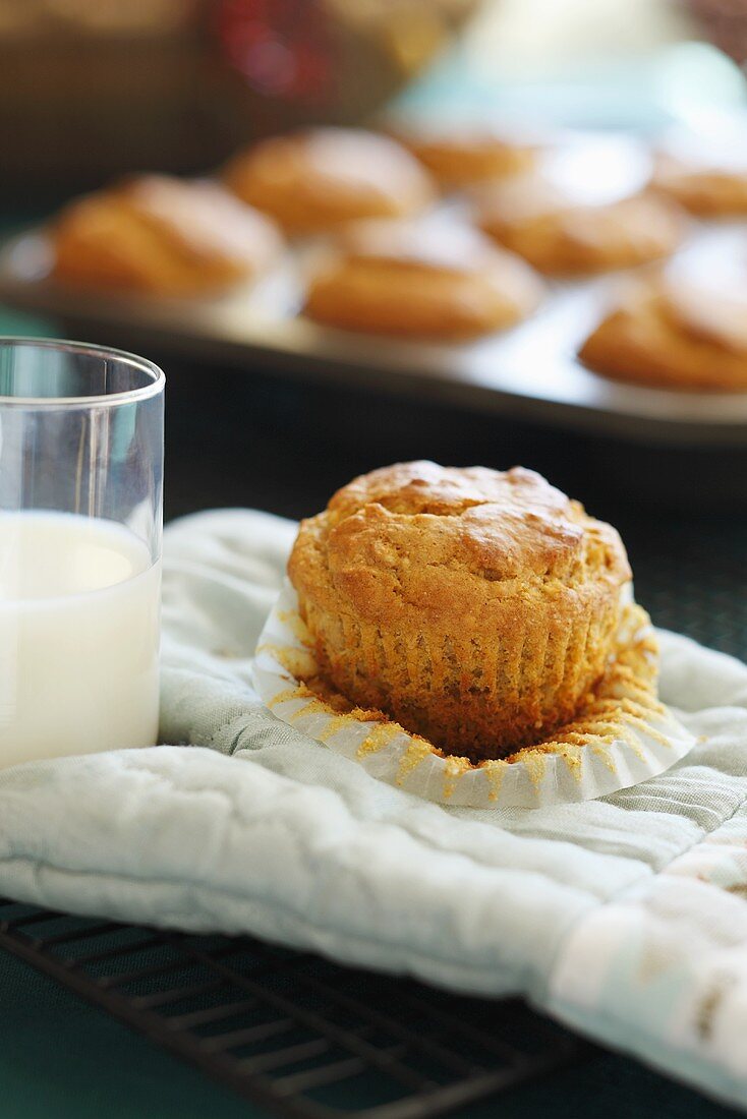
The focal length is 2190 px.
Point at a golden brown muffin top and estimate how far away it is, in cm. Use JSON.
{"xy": [450, 541], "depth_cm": 44.1}
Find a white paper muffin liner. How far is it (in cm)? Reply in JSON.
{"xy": [513, 783], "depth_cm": 42.9}
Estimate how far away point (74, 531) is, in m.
0.441
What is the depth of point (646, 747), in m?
0.445
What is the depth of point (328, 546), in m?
0.454
